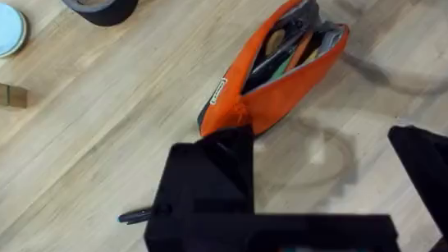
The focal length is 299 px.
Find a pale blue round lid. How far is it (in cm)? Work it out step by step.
Position in the image: (6, 29)
Opposite edges: (11, 7), (11, 55)
Apparent size = 55 - 7 = 48 px
Actual size ≈ 7.0 cm
Distance = focal length × actual size / apparent size = 299 × 7.0 / 48 = 43.6 cm
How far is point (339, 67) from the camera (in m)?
0.430
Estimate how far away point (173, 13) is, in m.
0.441
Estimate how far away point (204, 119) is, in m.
0.383
